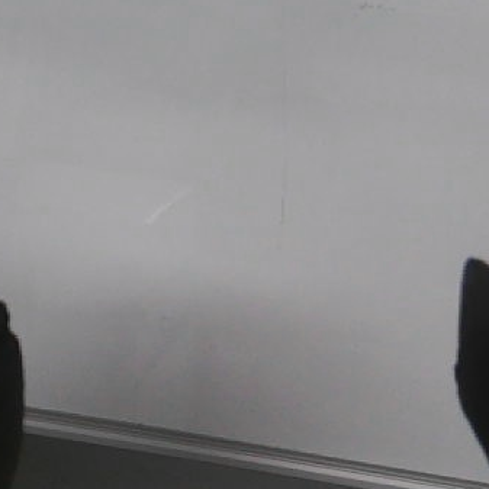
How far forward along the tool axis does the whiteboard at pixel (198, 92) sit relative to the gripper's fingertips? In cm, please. 18.9
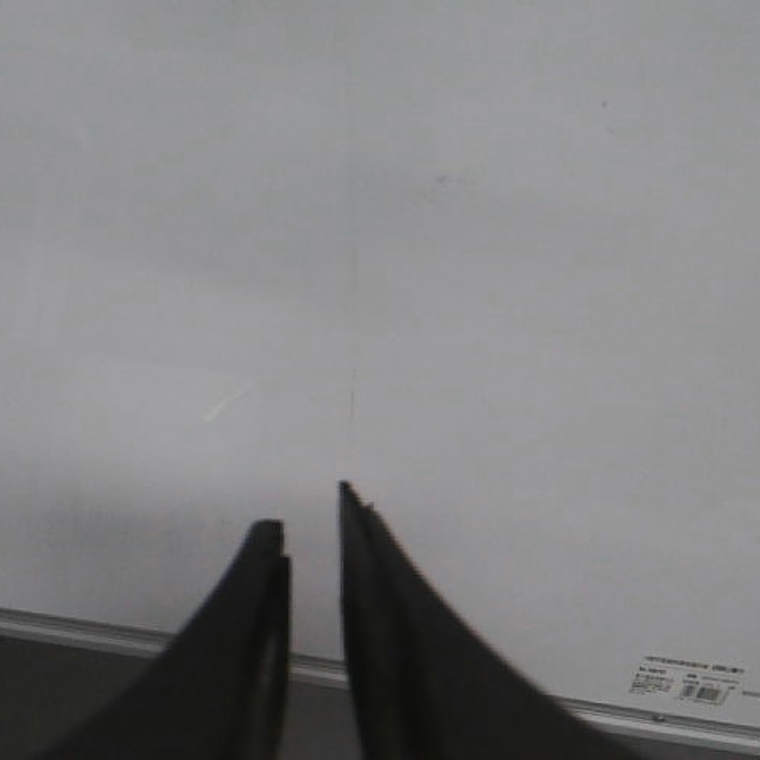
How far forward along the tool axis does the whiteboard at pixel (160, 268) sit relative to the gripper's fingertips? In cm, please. 19.4
